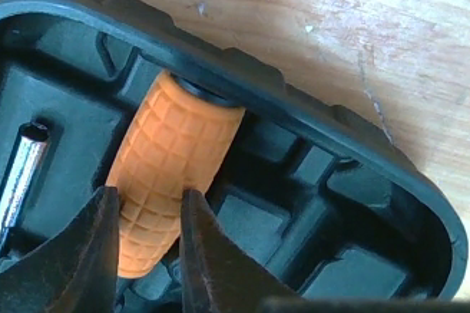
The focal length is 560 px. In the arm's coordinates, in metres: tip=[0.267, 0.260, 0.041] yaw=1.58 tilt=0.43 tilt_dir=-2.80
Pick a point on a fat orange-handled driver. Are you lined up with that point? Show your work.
Fat orange-handled driver: at (181, 134)
Going straight down, the gripper lands at: (151, 204)
Offset right in the image: about 0.008 m
Offset up in the image: about 0.020 m
Image right, in the arm's axes = (cos(yaw), sin(yaw)) = (cos(1.58), sin(1.58)) = (-0.009, 1.000)
Image up, in the arm's axes = (-sin(yaw), cos(yaw)) = (-1.000, -0.009)
Move = offset right * image right + offset up * image up = 0.008 * (-0.009, 1.000) + 0.020 * (-1.000, -0.009) = (-0.020, 0.008) m
Goal = tip + move = (0.267, 0.260) + (-0.020, 0.008) = (0.247, 0.268) m
Distance to move = sqrt((-0.020)^2 + 0.008^2) = 0.022 m
Lined up (within 0.02 m)? 0.022 >= 0.02, so no
